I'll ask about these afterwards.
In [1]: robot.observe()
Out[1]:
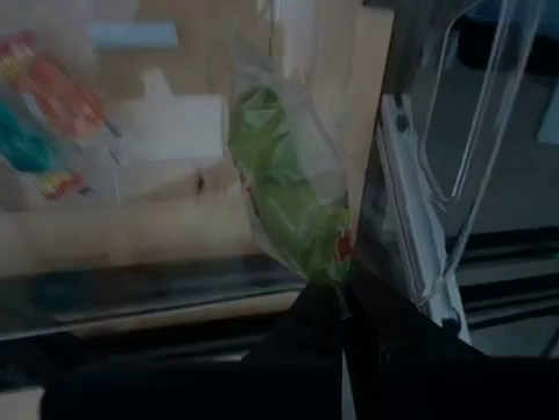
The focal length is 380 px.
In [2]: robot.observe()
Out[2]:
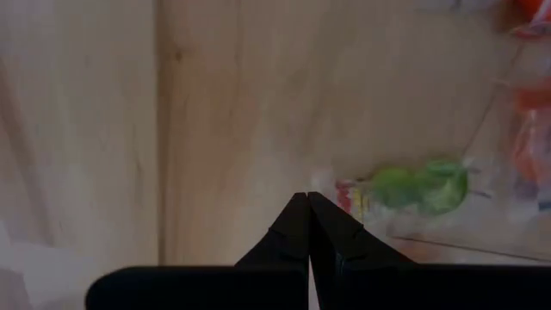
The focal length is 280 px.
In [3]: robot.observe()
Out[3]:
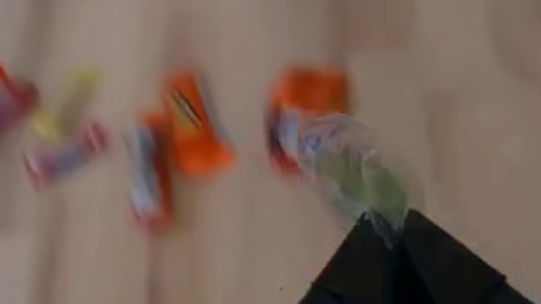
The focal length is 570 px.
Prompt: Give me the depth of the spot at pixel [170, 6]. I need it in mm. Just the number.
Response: 446

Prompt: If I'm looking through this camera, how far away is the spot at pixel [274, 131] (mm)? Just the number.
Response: 363

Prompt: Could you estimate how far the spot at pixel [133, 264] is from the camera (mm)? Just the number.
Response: 384

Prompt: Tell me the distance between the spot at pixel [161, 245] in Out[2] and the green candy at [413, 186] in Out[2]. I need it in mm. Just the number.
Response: 138

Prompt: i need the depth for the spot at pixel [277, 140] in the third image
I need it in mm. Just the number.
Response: 362

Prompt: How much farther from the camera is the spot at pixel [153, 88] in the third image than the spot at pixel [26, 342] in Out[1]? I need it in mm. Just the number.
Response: 238

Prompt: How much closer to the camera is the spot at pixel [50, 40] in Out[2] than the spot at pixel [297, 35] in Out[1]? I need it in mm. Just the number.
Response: 81

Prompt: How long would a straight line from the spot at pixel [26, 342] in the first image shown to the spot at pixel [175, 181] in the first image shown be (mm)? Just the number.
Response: 108

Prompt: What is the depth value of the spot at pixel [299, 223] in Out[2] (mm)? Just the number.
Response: 78

